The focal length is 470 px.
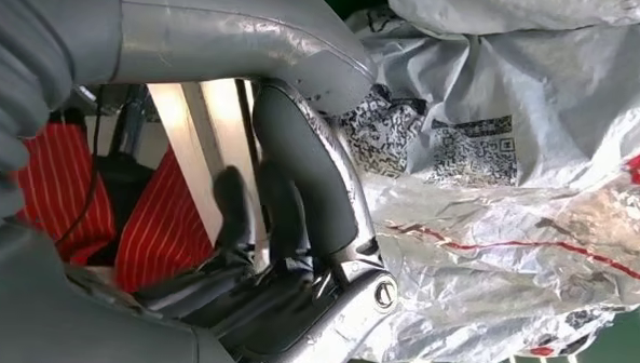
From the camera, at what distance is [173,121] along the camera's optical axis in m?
0.240

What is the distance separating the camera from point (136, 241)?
64.6 centimetres

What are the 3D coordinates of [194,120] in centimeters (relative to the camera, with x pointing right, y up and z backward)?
(-6.2, 3.0, -23.9)

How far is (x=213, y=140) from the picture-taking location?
0.250 meters

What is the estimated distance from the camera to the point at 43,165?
564mm

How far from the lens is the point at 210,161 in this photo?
261 mm

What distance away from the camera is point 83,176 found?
59.2 centimetres

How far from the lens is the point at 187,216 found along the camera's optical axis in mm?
660

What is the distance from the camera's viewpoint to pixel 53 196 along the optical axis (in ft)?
1.876

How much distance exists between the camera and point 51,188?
1.871 ft

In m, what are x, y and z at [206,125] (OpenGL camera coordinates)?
(-0.056, 0.028, -0.242)

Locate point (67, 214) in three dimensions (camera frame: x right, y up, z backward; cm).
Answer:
(-30.4, -4.1, -58.3)
